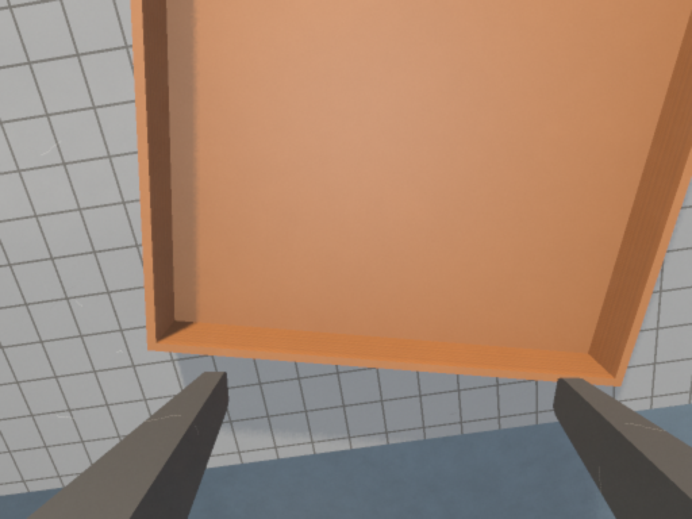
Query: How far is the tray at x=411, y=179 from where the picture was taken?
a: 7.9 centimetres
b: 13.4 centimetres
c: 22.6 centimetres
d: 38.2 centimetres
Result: c
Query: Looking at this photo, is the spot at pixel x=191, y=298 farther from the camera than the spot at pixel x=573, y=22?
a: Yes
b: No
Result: a
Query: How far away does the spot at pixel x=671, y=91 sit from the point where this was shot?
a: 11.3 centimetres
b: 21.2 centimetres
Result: b
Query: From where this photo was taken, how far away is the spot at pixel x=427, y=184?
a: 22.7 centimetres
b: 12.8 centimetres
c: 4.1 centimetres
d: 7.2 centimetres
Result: a
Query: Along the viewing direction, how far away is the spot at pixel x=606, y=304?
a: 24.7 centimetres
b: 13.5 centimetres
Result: a
